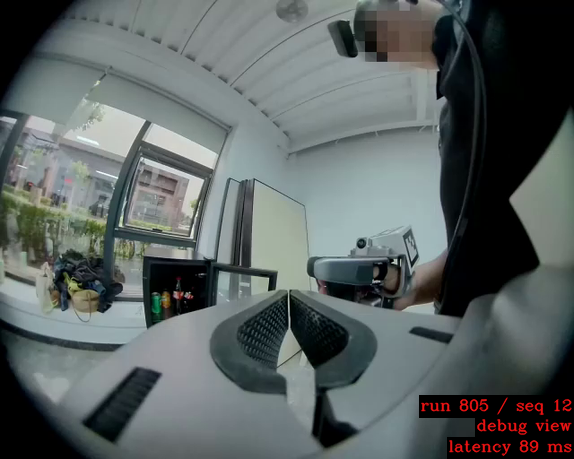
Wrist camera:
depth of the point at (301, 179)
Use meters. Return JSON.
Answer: {"answer_m": 1.90}
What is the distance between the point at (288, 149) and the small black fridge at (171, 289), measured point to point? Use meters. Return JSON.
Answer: {"answer_m": 2.25}
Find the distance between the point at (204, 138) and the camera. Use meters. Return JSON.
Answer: {"answer_m": 1.24}
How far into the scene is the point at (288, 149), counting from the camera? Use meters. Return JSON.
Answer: {"answer_m": 1.99}
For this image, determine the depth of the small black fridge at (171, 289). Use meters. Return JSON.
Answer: {"answer_m": 0.66}
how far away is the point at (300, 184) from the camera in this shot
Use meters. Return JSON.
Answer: {"answer_m": 1.90}
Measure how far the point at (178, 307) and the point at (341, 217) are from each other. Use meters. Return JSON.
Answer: {"answer_m": 1.68}
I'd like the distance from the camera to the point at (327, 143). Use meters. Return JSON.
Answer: {"answer_m": 1.72}
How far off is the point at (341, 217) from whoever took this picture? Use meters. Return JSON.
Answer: {"answer_m": 1.48}
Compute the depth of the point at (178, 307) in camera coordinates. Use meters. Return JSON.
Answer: {"answer_m": 0.65}
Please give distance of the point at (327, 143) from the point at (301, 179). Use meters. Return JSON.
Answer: {"answer_m": 0.66}
